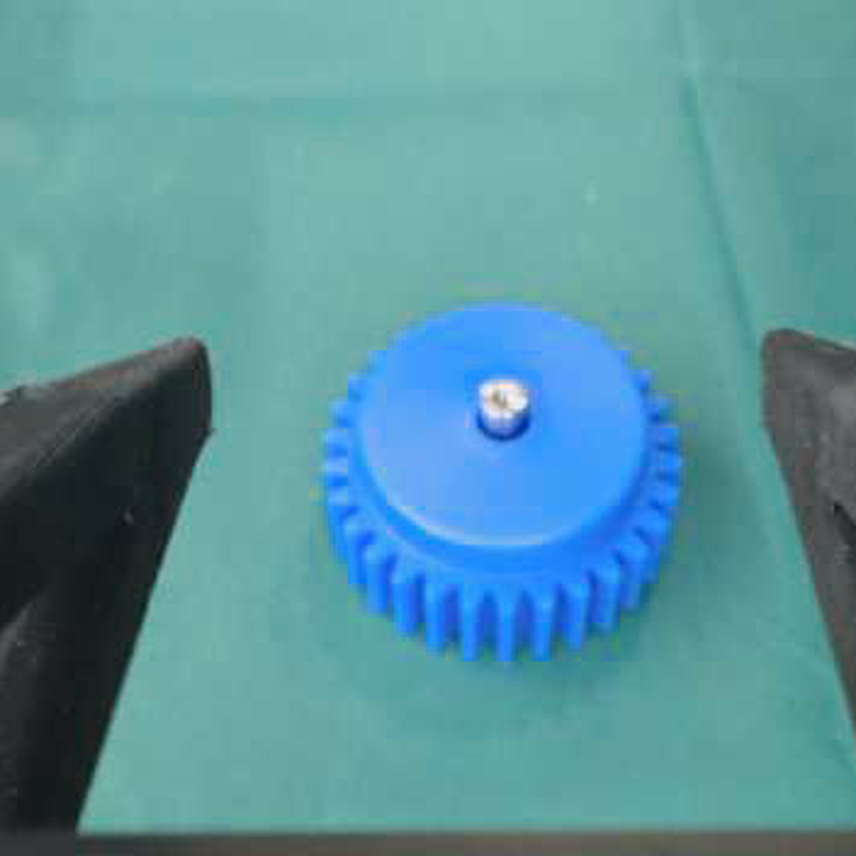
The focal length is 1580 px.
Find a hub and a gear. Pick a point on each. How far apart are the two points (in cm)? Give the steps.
Hub: pixel (499, 404), depth: about 37.7 cm
Gear: pixel (499, 472), depth: about 37.4 cm
Offset in the image plane: about 1.6 cm
Depth offset = 37.7 - 37.4 = 0.3 cm
Straight-line distance = sqrt(offset in the image plane^2 + depth offset^2) = sqrt(1.6^2 + 0.3^2) = 1.6 cm
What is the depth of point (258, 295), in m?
0.450
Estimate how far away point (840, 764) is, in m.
0.371
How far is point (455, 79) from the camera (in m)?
0.500
